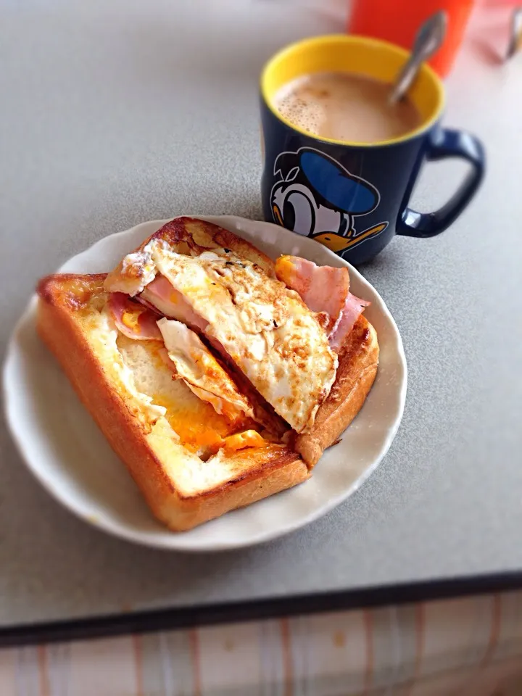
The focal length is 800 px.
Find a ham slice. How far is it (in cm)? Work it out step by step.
Position in the image: (323, 294)
Edge pixels: (286, 256), (353, 325)
Apparent span = sqrt((353 - 286)^2 + (325 - 256)^2) = 96 px
Physical span ≈ 4.2 cm
Depth = focal length * physical span / apparent span = 800 * 4.2 / 96 = 35.0 cm
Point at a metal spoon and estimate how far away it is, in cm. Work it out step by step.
Position in the image: (420, 54)
Edge pixels: (390, 104), (444, 11)
Apparent span = sqrt((444 - 390)^2 + (104 - 11)^2) = 108 px
Physical span ≈ 5.4 cm
Depth = focal length * physical span / apparent span = 800 * 5.4 / 108 = 40.0 cm
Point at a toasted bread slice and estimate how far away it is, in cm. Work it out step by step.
Position in the image: (177, 413)
Edge pixels: (38, 329), (313, 462)
Apparent span = sqrt((313 - 38)^2 + (462 - 329)^2) = 305 px
Physical span ≈ 12.3 cm
Depth = focal length * physical span / apparent span = 800 * 12.3 / 305 = 32.3 cm
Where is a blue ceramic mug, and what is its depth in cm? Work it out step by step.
Position in the image: (357, 172)
Edge pixels: (276, 54), (422, 235)
Apparent span = sqrt((422 - 276)^2 + (235 - 54)^2) = 233 px
Physical span ≈ 10.2 cm
Depth = focal length * physical span / apparent span = 800 * 10.2 / 233 = 35.0 cm
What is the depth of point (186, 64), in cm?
47.1
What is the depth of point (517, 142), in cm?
46.2
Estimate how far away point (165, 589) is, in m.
0.309
